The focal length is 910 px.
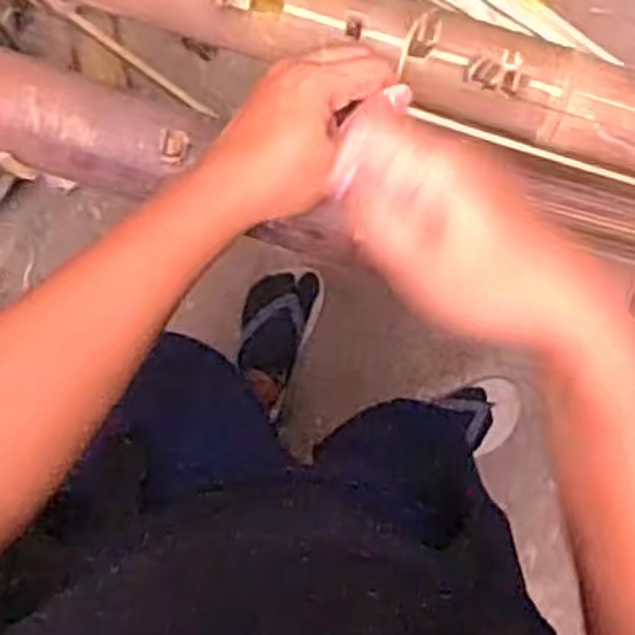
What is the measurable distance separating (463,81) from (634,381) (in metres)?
0.262

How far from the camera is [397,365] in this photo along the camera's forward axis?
148.1 cm

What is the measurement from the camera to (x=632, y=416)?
38.9 cm

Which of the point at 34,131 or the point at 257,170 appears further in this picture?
the point at 34,131

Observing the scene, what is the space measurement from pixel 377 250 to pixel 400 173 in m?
0.035

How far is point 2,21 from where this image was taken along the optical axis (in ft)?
4.308

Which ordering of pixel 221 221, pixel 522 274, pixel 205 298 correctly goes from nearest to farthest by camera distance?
1. pixel 522 274
2. pixel 221 221
3. pixel 205 298

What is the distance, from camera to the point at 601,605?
0.428 m

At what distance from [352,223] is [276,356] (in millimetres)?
1111

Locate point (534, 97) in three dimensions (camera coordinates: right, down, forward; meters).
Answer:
(0.141, -0.143, 0.581)

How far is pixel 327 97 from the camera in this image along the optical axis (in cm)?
52.5

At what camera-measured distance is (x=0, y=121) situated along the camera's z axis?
0.592 meters

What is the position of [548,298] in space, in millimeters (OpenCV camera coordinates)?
(100, -8, 387)

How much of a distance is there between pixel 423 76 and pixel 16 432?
0.322 meters

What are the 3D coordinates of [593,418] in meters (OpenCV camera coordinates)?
(0.122, 0.044, 0.396)

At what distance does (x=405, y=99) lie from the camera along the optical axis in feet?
1.827

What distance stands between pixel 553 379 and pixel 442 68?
255 millimetres

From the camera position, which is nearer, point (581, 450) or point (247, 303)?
point (581, 450)

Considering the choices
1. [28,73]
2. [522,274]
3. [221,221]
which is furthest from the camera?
[28,73]

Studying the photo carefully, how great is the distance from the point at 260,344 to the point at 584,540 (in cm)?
109.6

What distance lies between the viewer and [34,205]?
145.5cm

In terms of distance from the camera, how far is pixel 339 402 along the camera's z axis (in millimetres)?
1503
